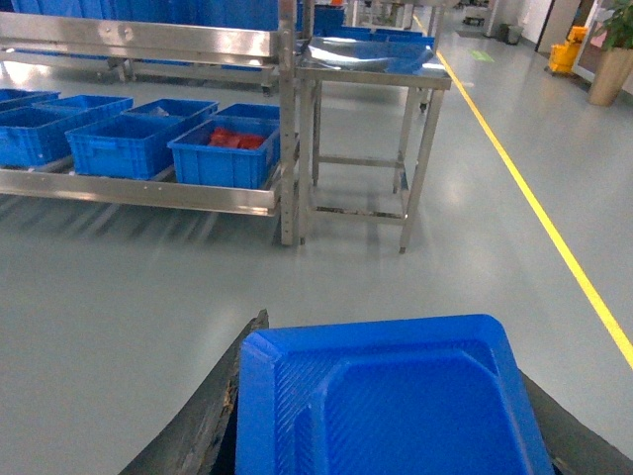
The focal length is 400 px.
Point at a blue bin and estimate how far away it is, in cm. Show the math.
Location: (406, 396)
Edges: (239, 395), (526, 395)
Apparent span = 526 - 239 = 287 px
Actual span ≈ 4.7 cm
Distance = focal length · actual span / apparent span = 400 · 4.7 / 287 = 6.6 cm
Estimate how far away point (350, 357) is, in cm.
6.5
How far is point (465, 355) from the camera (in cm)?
6.6
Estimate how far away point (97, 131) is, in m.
1.678
